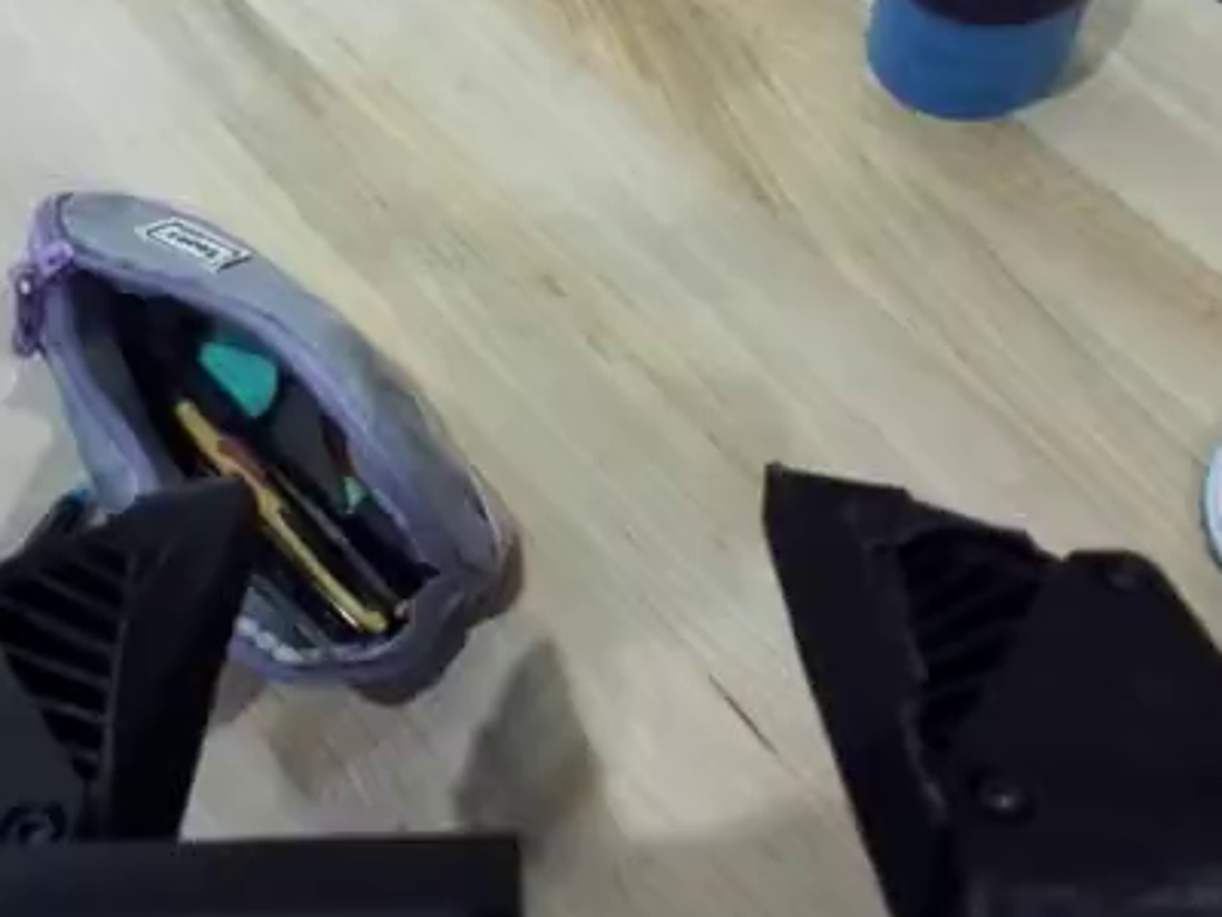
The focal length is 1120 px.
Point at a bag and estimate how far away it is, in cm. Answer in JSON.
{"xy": [313, 460], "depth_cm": 39.7}
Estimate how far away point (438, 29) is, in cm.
49.0
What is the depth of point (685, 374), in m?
0.42
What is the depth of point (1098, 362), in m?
0.39
